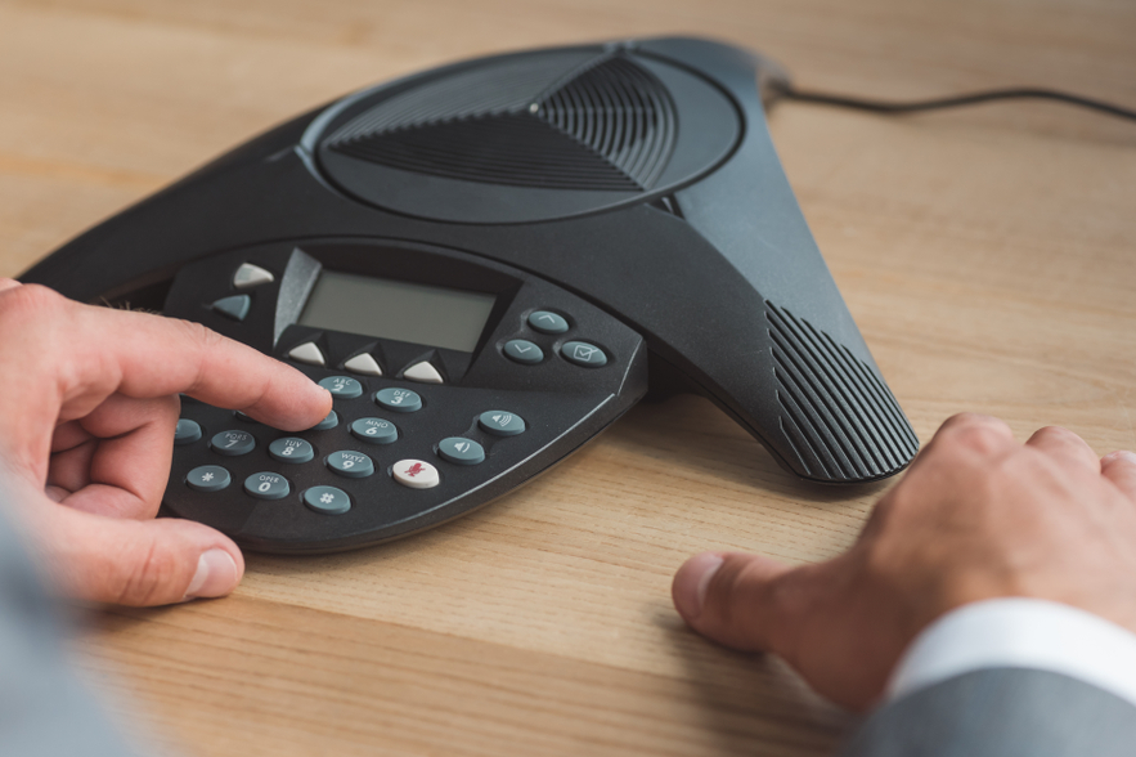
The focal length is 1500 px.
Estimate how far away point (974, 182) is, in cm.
71.2
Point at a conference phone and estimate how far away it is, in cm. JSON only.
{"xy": [498, 290], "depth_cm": 53.4}
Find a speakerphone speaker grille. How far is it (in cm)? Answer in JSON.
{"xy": [526, 129], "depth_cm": 59.3}
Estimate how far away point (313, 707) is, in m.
0.431
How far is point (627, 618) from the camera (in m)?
0.460
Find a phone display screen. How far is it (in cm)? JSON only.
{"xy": [398, 310], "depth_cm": 53.9}
